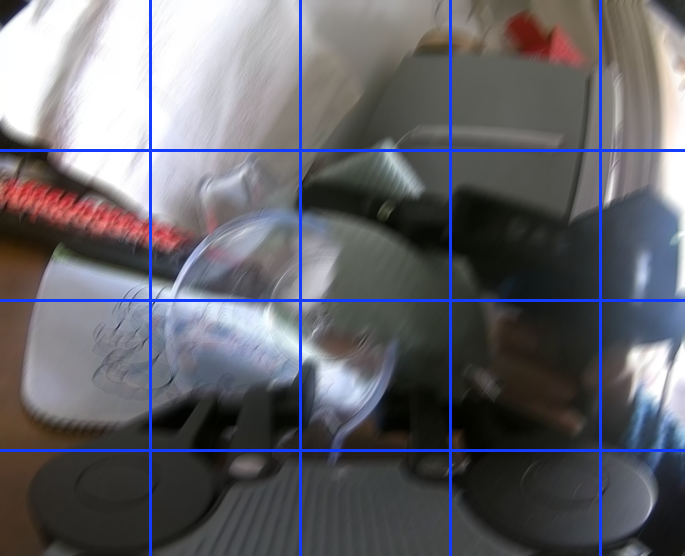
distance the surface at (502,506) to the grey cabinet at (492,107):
65.3 centimetres
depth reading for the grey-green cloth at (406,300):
11.3 centimetres
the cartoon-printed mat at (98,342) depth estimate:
11.3 centimetres
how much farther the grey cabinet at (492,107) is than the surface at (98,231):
27.5 centimetres
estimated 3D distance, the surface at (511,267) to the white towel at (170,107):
40.4 centimetres
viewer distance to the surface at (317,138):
52.5 centimetres
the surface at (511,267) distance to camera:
10.2 centimetres
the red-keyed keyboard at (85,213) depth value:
22.7 centimetres
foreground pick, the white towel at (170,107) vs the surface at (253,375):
the surface at (253,375)
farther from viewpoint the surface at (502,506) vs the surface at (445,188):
the surface at (445,188)
